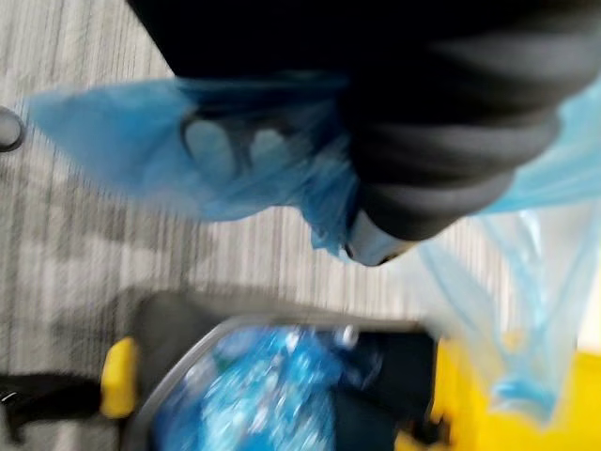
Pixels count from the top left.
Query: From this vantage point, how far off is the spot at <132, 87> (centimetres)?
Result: 12.0 cm
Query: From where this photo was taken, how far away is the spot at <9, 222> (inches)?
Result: 15.3 in
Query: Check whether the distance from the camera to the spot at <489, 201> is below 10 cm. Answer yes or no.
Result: yes
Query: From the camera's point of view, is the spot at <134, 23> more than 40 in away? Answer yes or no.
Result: no
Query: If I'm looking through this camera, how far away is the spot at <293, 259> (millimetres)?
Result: 672 mm
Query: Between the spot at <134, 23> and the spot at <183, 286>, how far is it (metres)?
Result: 0.467 m
